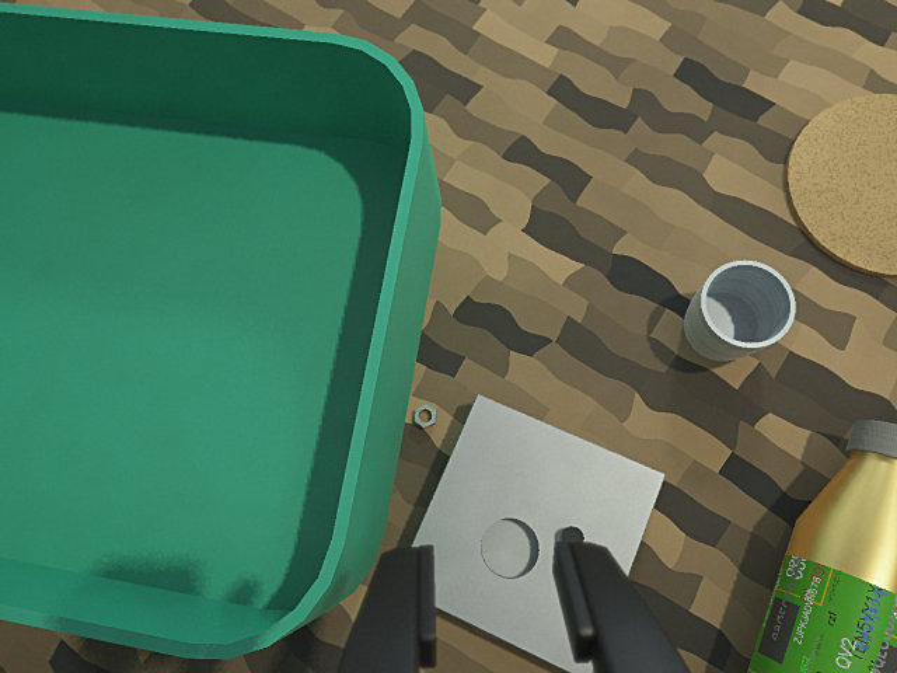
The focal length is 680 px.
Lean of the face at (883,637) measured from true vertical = 80°
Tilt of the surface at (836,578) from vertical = 54°
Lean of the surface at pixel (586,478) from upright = 90°
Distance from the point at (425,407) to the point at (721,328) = 14.3 cm
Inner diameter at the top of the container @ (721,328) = 3.5 cm
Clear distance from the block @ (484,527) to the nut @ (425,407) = 1.5 cm
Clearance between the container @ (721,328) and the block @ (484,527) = 5.9 cm
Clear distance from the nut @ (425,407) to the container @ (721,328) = 12.3 cm
